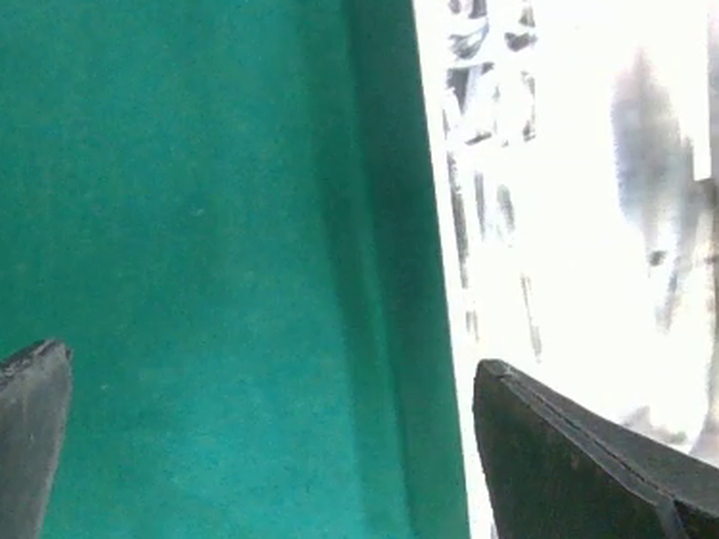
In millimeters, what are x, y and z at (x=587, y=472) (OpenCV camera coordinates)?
(28, 26, 97)

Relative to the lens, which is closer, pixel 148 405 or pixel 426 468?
pixel 148 405

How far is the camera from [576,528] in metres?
0.100

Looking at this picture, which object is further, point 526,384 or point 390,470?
point 390,470

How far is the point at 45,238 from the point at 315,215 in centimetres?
7.7

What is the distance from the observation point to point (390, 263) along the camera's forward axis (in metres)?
0.233

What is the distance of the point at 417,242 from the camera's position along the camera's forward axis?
9.15 inches

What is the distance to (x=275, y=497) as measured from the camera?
0.739 feet

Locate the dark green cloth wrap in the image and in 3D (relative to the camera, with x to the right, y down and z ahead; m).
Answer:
[29, 96], at (-0.080, -0.042, 0.174)

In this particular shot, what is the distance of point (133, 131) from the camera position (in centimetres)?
18.8

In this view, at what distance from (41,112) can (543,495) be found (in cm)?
14.1

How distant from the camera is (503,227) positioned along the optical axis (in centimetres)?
25.6

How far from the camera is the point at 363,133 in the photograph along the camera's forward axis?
0.224 m

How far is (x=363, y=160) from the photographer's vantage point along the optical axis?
8.86 inches

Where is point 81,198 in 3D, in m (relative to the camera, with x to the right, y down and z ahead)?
(-0.071, -0.018, 0.184)

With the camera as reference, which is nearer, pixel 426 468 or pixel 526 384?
pixel 526 384

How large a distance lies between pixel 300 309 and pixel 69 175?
3.01 inches

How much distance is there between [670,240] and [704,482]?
22.7 centimetres
